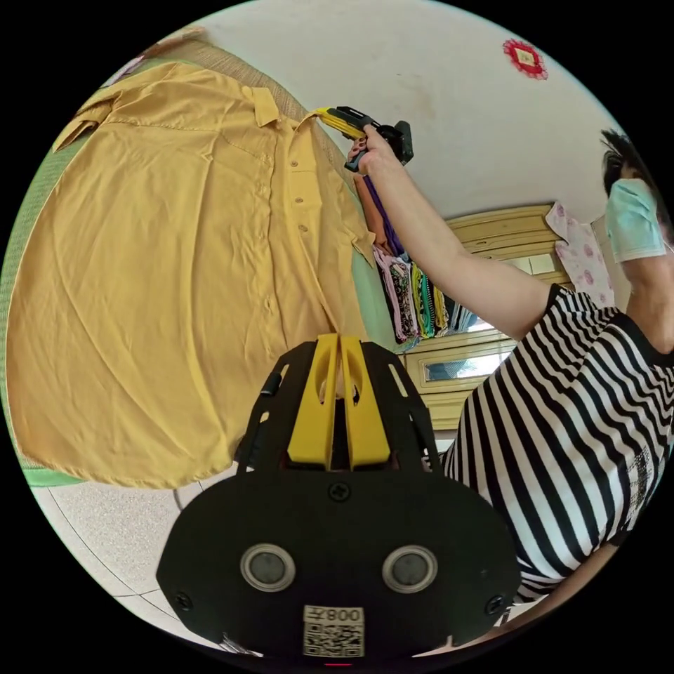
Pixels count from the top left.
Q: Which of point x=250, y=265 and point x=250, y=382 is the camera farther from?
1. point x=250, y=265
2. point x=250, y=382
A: 1. point x=250, y=265
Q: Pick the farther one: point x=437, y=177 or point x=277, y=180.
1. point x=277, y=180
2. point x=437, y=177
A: 2. point x=437, y=177
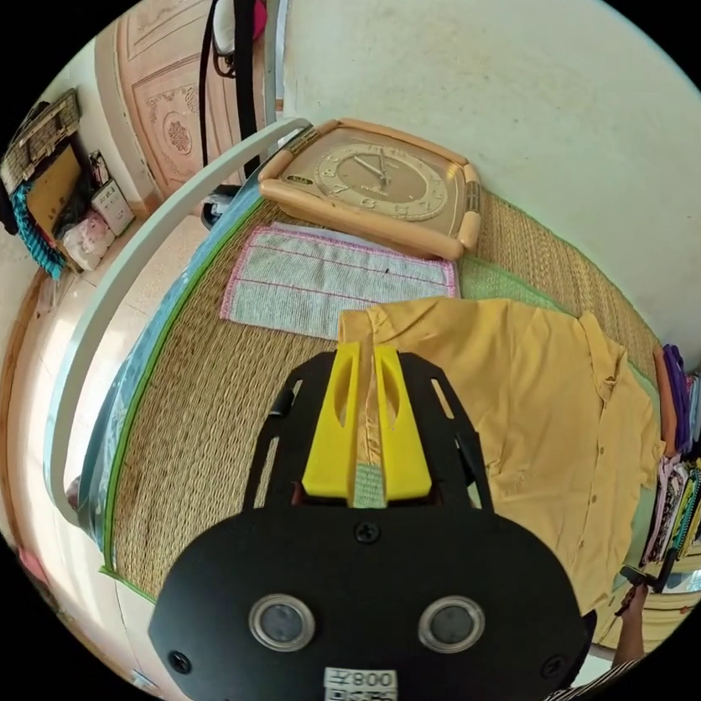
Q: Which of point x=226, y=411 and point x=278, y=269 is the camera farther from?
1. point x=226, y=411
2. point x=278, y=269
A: 2. point x=278, y=269
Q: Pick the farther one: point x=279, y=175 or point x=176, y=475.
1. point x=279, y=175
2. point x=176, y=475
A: 1. point x=279, y=175
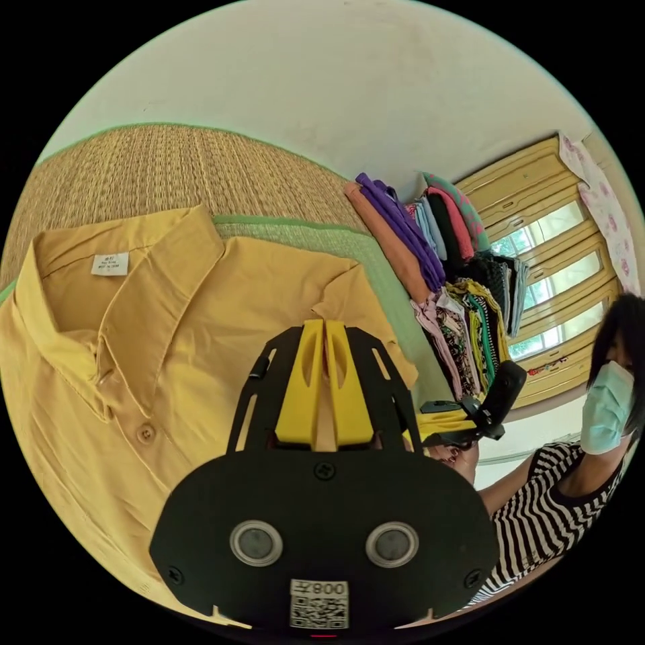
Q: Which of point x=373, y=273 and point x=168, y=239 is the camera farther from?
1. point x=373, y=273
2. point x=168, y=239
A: 1. point x=373, y=273
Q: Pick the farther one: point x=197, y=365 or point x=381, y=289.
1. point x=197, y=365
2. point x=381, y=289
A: 2. point x=381, y=289
